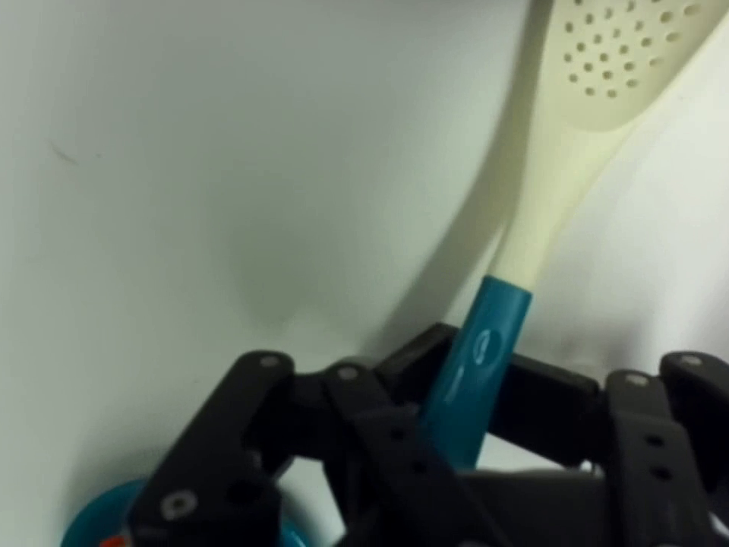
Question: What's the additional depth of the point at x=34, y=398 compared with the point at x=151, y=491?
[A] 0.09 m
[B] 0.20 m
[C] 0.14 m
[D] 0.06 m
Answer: [A]

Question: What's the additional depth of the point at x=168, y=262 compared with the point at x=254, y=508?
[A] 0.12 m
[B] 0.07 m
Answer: [B]

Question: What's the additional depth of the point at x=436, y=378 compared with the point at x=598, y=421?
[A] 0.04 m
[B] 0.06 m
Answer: [A]

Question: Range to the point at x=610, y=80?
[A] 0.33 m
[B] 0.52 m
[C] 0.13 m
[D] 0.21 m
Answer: [C]

